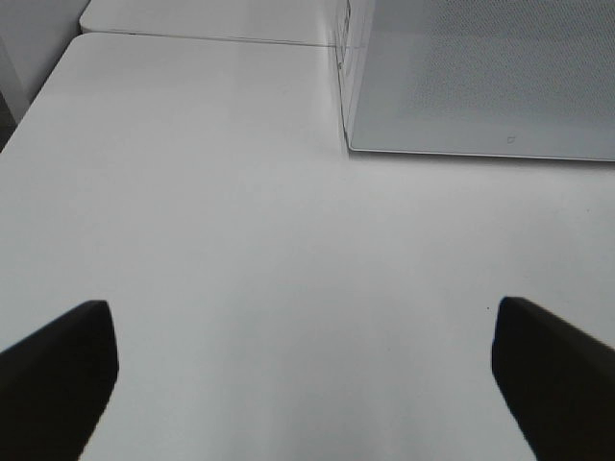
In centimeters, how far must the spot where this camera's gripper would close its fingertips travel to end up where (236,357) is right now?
26.7

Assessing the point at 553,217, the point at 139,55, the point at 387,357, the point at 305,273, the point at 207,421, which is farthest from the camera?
the point at 139,55

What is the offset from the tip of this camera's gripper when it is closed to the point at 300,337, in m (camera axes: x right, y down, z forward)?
(-0.004, 0.072, 0.264)

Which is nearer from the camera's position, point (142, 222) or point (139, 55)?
point (142, 222)

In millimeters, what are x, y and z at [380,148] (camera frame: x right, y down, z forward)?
(82, -68, 521)

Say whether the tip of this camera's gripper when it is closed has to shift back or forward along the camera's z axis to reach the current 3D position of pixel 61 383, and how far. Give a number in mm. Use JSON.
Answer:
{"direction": "back", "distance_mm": 25}

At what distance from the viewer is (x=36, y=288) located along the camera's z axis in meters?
0.399

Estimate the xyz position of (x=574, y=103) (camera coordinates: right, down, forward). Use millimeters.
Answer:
(271, -108, 484)

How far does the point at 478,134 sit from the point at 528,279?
0.162 meters

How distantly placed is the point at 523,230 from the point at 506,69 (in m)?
0.158

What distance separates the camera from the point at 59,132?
1.766 feet

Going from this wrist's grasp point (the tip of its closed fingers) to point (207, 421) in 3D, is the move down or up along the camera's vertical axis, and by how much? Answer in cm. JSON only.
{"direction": "down", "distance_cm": 11.7}

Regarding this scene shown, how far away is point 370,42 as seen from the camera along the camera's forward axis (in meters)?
0.431

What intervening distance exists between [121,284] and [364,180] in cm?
26.5

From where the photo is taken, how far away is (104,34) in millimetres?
688

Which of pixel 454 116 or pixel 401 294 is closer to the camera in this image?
pixel 401 294

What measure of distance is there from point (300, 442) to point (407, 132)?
0.320 metres

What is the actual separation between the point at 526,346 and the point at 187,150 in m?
0.473

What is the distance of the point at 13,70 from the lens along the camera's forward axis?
0.557m

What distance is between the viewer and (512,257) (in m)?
0.454

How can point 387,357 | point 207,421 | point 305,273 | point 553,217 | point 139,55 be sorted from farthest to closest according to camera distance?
point 139,55 → point 553,217 → point 305,273 → point 387,357 → point 207,421

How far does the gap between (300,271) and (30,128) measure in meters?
0.358

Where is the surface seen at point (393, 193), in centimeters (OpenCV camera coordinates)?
(9.3, -1.7, 50.3)

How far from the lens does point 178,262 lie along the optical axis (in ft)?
1.401

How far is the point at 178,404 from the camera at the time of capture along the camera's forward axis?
34.2cm

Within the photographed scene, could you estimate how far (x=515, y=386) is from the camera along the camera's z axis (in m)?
0.111
